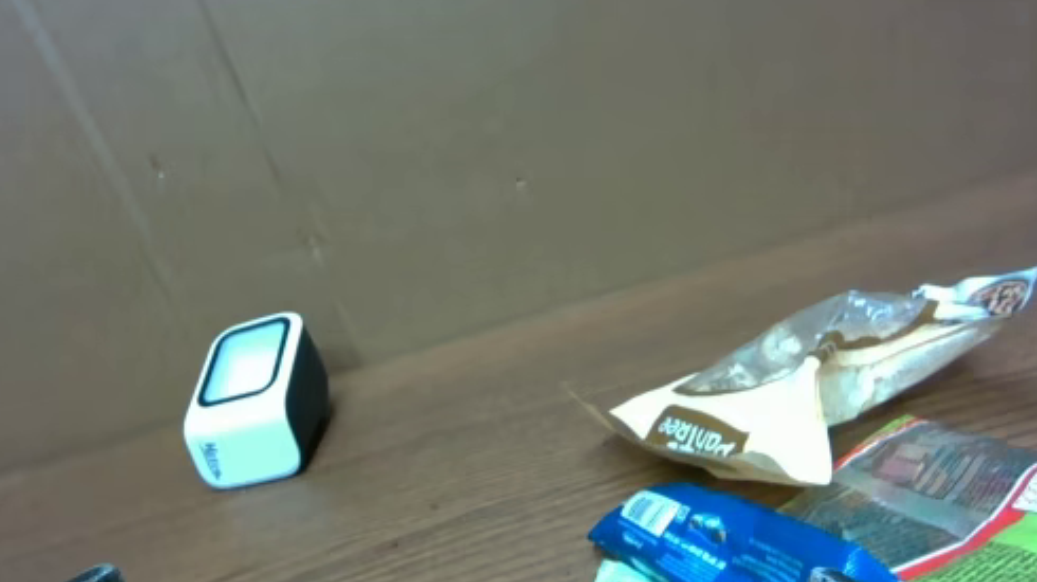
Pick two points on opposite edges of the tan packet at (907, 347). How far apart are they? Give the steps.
Physical size: about 17.5 cm
Edge pixels: (687, 462), (1033, 283)
Apparent size = sqrt((1033 - 687)^2 + (462 - 283)^2) = 390 px
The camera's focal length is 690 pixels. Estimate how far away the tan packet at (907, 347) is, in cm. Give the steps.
Distance = focal length * physical size / apparent size = 690 * 17.5 / 390 = 31.0 cm
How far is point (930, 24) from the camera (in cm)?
53.0
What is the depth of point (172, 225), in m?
0.624
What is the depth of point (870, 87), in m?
0.551
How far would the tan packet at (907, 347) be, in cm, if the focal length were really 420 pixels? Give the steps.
Distance = focal length * physical size / apparent size = 420 * 17.5 / 390 = 18.8 cm
